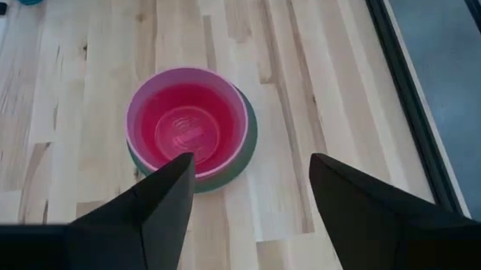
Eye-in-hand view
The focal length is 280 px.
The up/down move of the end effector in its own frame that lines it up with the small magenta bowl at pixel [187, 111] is 8cm down.
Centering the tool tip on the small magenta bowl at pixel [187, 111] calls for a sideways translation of 7cm to the left.
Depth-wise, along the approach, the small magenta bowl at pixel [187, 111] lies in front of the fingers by 30cm.
